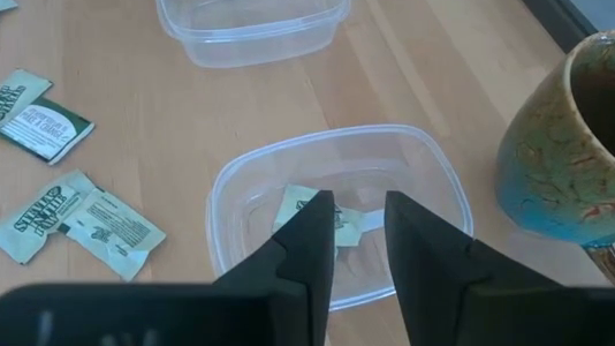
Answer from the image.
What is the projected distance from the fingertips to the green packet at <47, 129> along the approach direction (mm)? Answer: Roughly 162 millimetres ahead of the tips.
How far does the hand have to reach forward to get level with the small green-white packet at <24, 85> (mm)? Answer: That'd be 190 millimetres.
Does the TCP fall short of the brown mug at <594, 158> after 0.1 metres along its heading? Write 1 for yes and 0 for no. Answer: 0
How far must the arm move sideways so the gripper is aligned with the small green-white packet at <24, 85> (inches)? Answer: My estimate is 9.5 inches left.
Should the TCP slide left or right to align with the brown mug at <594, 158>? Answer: Right, as far as I can tell.
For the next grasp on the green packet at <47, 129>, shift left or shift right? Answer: From what I can see, left.
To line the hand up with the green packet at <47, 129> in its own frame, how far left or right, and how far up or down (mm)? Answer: Move 211 millimetres left and 24 millimetres down.
